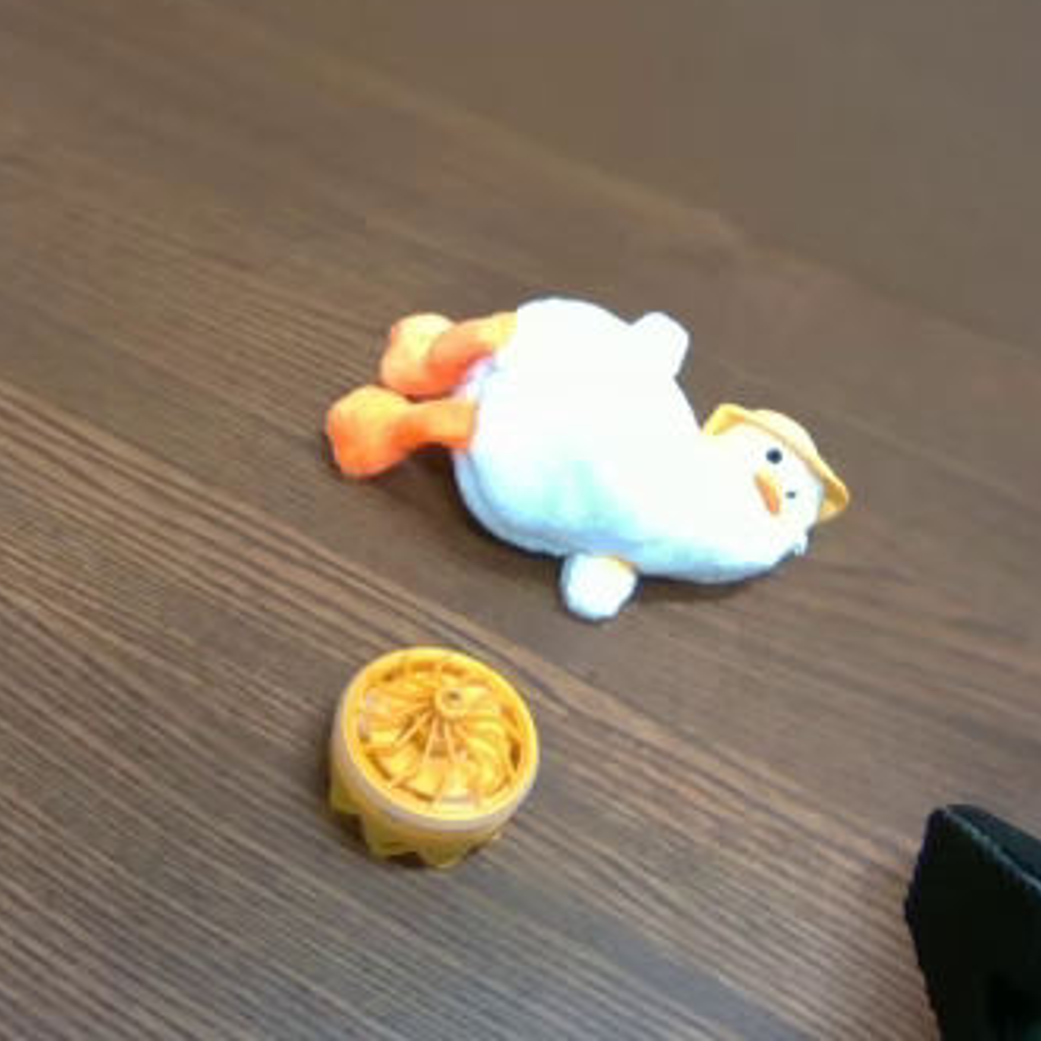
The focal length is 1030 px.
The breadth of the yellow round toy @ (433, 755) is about 5.1cm.
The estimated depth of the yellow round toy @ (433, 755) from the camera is 24.6cm.
